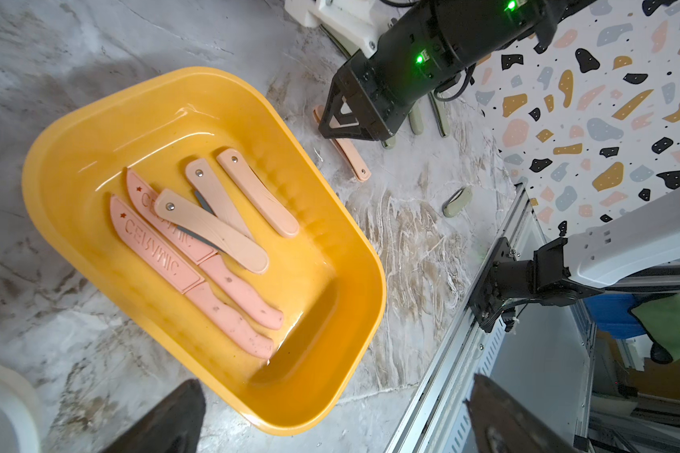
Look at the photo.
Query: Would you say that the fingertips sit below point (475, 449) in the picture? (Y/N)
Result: N.
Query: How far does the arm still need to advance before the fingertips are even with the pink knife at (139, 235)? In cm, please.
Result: 11.9 centimeters.
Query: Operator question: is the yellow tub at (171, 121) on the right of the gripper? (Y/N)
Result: N.
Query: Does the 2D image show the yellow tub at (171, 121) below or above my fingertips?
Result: Above.
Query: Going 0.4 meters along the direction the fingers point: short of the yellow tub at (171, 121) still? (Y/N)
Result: N.
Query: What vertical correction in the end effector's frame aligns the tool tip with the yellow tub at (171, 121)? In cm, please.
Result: Up: 6.9 centimeters.
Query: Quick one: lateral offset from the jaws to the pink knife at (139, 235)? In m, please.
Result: Left: 0.148 meters.
